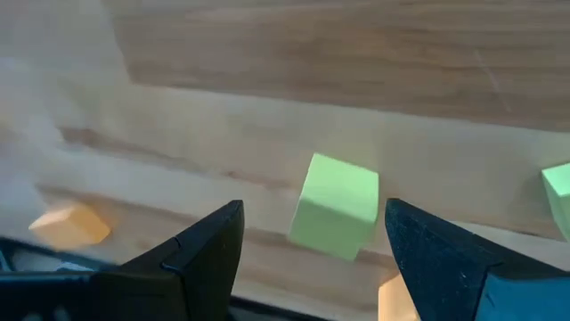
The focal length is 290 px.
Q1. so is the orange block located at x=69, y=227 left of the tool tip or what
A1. yes

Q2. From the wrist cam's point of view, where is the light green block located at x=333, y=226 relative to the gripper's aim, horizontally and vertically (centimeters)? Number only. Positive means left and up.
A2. -0.7, -1.0

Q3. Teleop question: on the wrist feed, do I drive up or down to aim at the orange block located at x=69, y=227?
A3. down

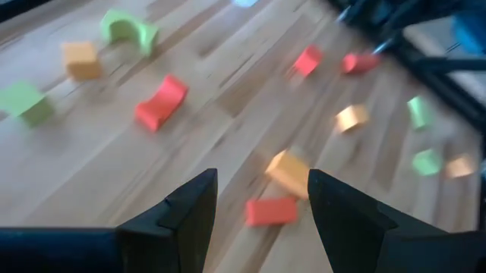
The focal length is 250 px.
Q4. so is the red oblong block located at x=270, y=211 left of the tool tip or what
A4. no

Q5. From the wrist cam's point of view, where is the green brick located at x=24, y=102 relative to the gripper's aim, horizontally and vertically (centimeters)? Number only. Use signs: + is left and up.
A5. +22.0, +0.9

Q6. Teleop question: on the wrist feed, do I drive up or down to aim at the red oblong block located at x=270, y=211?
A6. down

